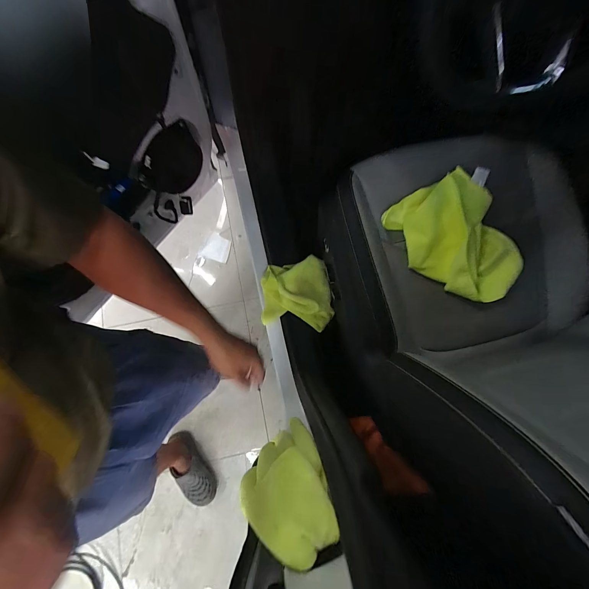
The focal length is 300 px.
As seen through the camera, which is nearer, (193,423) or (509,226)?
(509,226)

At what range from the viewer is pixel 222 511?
1.130 meters

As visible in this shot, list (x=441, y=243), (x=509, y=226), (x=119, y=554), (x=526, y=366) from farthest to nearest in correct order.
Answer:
(x=119, y=554), (x=509, y=226), (x=441, y=243), (x=526, y=366)

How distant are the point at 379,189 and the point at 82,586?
1.692 metres

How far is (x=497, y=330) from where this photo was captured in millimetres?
644

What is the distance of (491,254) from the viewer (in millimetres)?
595

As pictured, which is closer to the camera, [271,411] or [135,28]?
[135,28]

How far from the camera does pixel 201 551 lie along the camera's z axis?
3.631 feet

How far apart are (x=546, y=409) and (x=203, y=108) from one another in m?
0.943

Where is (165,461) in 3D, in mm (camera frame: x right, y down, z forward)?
(-428, 557, 988)

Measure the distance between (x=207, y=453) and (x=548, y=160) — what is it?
1379 mm

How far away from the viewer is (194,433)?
3.923 feet

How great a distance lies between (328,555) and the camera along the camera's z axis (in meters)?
0.342

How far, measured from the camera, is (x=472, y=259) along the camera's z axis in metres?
0.574

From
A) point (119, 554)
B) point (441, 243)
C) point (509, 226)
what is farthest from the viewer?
point (119, 554)

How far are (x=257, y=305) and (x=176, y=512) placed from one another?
0.857 m

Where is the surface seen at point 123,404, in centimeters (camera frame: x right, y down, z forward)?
(-27.6, 17.7, 47.8)

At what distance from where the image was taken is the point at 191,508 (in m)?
1.146

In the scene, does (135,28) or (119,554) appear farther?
(119,554)

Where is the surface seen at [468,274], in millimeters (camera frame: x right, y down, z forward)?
(339, -38, 579)

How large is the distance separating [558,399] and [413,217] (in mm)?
378

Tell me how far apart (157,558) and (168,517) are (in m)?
0.138

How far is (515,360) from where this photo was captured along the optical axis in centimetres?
53.0
